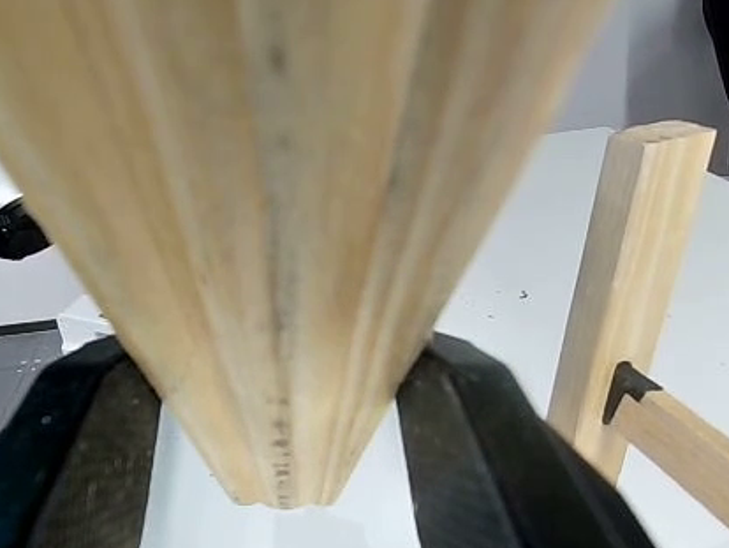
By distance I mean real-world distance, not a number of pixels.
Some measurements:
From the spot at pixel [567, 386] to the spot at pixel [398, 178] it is 21.6 centimeters.
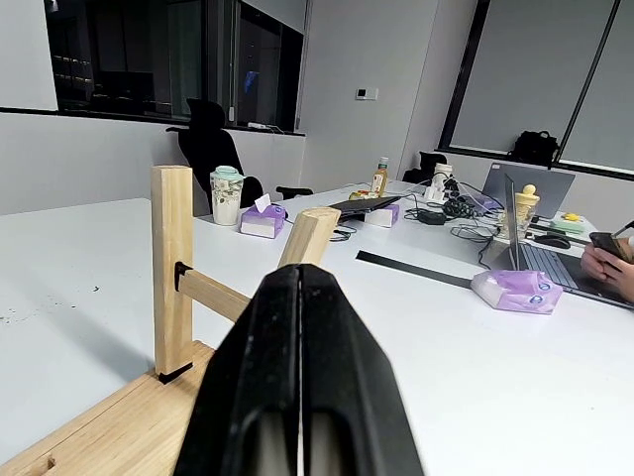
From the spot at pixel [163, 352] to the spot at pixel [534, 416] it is 41.8 centimeters.
